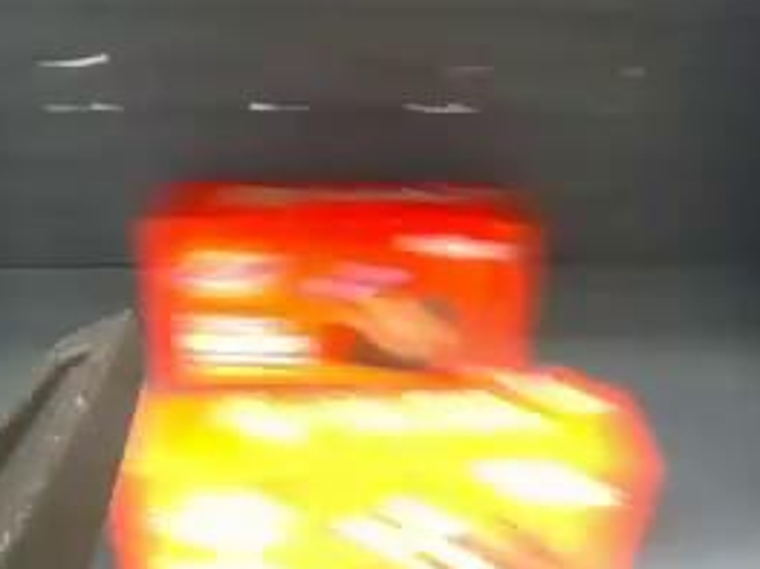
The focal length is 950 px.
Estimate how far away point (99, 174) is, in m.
0.49
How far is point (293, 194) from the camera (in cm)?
51.0
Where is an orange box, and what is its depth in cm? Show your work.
Position in the image: (353, 281)
Endpoints: (141, 286), (536, 280)
Apparent size = sqrt((536 - 141)^2 + (286 - 280)^2) = 395 px
True size: about 22.2 cm
Distance = focal length * true size / apparent size = 950 * 22.2 / 395 = 53.4 cm
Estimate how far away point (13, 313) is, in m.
0.53
